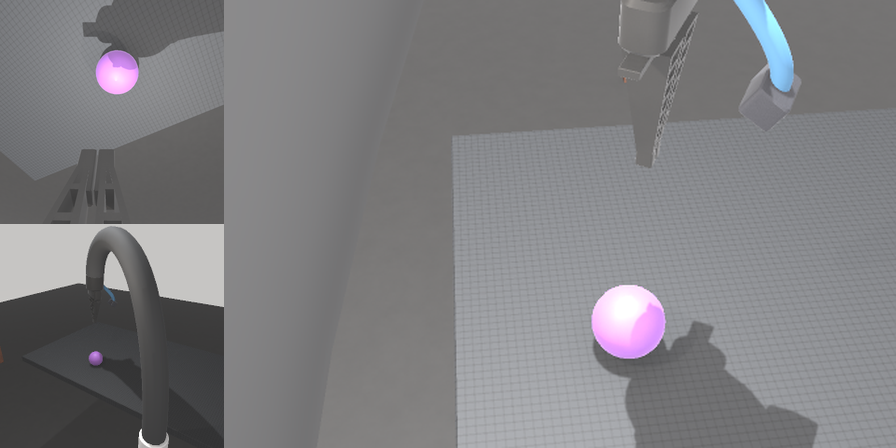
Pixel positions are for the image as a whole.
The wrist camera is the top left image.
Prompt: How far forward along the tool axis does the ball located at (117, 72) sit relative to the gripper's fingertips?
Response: 149mm from the fingertips.

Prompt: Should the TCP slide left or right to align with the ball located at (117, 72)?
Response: Easy: right.

